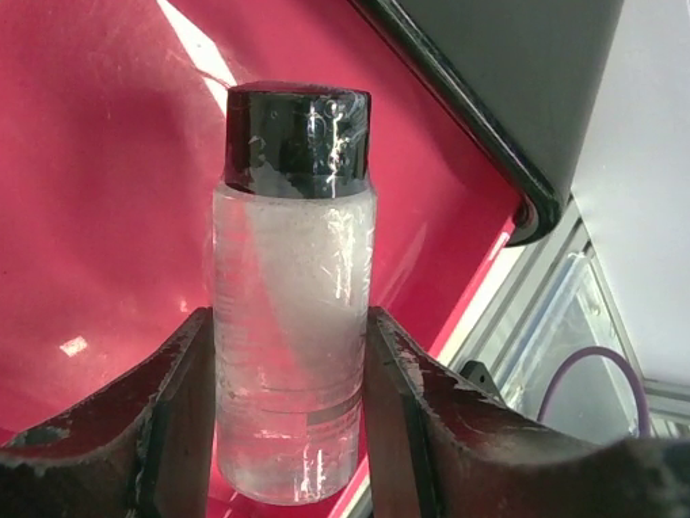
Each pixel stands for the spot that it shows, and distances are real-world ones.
Calculate the distance from the point at (559, 63) to the point at (342, 145). Answer: Just about 95 mm.
The point at (12, 278) closer than the point at (671, 126)? Answer yes or no. Answer: Yes
the point at (509, 353) further than 700 mm from cam
Answer yes or no. Answer: No
